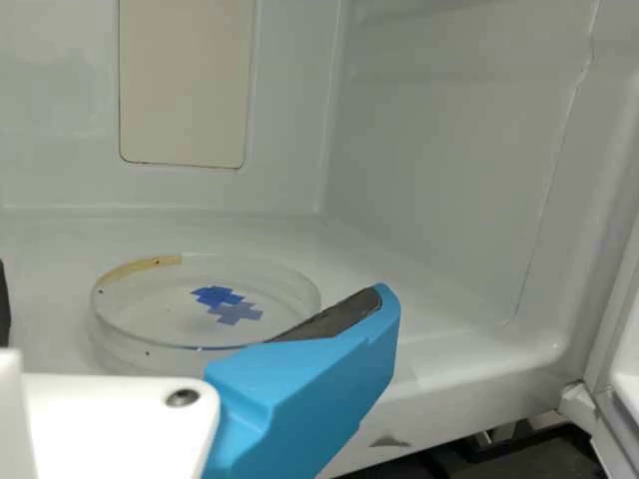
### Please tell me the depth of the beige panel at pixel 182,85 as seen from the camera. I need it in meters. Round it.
about 0.32 meters

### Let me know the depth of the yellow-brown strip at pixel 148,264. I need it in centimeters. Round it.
about 20 centimeters

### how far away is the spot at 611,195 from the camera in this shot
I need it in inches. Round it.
about 8 inches

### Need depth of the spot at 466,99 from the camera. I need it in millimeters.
about 261 millimeters

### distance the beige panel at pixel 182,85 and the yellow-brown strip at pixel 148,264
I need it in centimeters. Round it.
about 17 centimeters

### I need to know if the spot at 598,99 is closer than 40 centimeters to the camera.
yes

